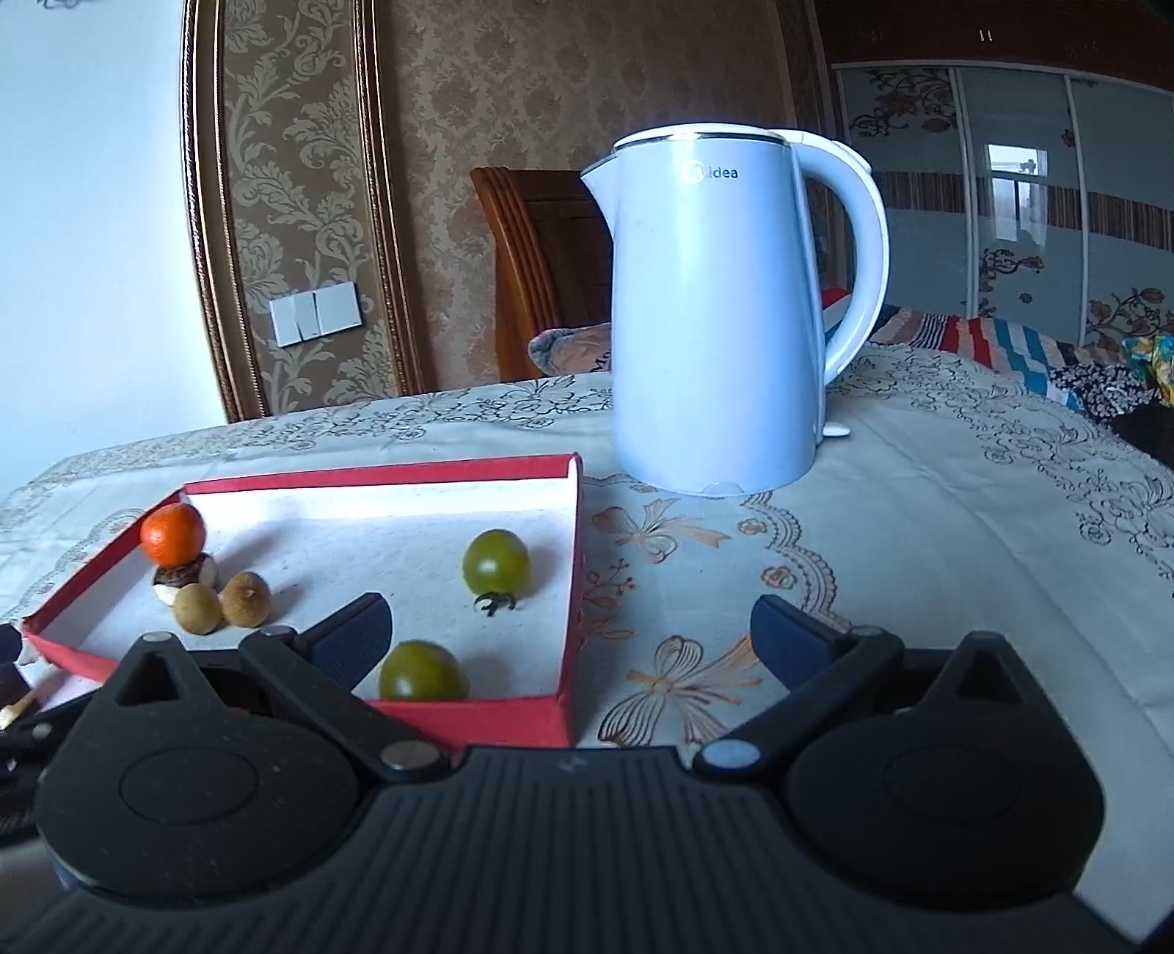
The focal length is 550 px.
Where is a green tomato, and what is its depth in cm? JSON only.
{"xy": [495, 568], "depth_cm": 25.0}
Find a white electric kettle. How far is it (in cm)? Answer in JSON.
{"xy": [723, 365], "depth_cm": 32.2}
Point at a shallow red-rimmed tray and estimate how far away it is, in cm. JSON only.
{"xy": [328, 538], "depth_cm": 33.2}
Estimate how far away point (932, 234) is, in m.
2.62
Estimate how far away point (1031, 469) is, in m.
0.31
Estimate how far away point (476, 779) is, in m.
0.05
